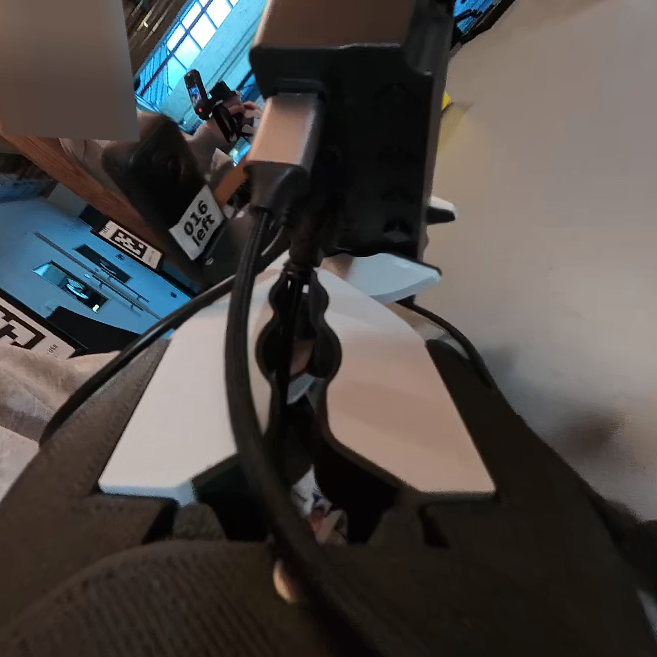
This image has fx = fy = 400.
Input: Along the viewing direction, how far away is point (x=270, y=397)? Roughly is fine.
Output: Looks like 3 in.
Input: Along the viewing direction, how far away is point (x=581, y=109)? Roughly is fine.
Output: Looks like 12 in.
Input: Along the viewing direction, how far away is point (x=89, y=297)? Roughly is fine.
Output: Looks like 181 in.
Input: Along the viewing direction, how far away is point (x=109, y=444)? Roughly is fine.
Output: Looks like 3 in.
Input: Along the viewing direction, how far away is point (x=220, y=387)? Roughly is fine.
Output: Looks like 3 in.
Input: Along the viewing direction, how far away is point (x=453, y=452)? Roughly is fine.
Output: Looks like 3 in.
